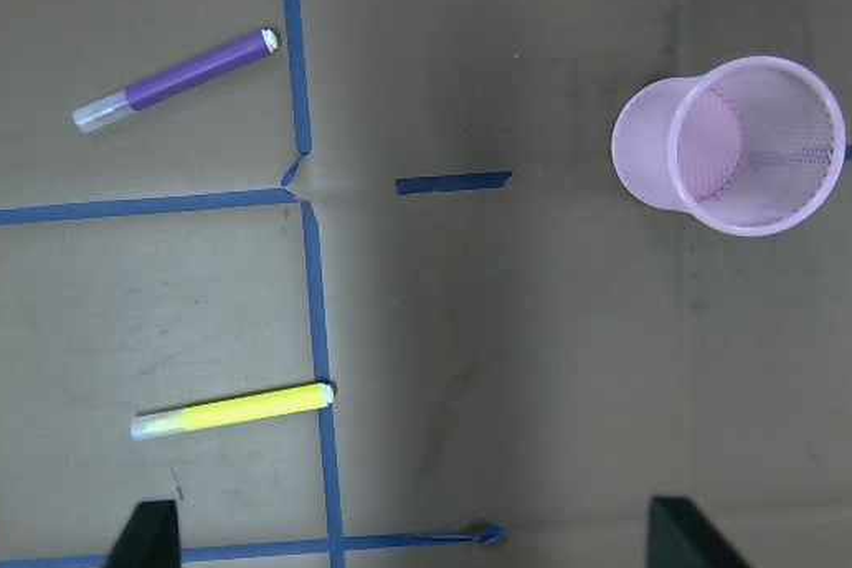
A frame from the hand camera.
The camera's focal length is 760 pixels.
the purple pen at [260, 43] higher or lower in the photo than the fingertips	higher
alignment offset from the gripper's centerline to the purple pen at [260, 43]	left by 7.2 centimeters and up by 13.9 centimeters
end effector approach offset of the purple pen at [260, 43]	31.9 centimeters
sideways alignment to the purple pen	left by 7.2 centimeters
